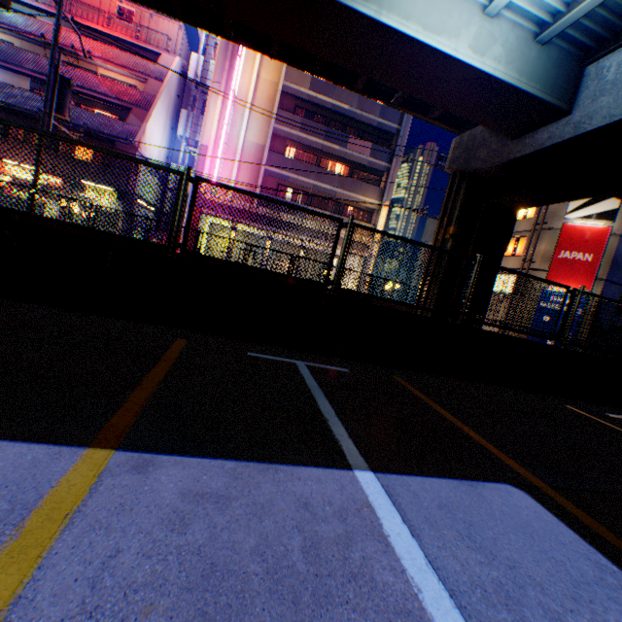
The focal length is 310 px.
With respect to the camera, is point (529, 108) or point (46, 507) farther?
point (529, 108)

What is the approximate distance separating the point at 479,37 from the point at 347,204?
62.9 feet

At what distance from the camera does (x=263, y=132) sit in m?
23.9

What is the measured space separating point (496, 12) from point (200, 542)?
12.2 meters

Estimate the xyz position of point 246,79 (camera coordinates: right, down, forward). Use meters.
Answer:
(-4.79, -17.19, 23.06)

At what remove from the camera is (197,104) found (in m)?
24.3

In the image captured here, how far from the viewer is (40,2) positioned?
24000 millimetres

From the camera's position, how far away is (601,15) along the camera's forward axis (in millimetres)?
7742

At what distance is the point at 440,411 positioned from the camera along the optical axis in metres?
3.52

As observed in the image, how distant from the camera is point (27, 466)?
4.60 feet

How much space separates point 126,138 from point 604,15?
24.7 m

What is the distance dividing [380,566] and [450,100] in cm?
1236

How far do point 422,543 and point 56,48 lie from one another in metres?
19.5

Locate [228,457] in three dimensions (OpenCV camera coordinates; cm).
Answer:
(-48, 85, 180)

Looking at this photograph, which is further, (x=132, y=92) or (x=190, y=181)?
(x=132, y=92)

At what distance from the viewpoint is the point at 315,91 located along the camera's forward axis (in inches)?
947

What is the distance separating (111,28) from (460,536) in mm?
38790

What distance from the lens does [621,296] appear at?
72.1ft

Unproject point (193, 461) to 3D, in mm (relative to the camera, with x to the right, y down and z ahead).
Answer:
(-640, 820, 1699)

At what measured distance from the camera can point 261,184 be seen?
1003 inches

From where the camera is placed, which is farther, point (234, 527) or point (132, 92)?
point (132, 92)

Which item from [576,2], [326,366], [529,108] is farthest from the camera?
[529,108]

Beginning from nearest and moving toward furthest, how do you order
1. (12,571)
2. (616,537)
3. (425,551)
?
(12,571), (425,551), (616,537)
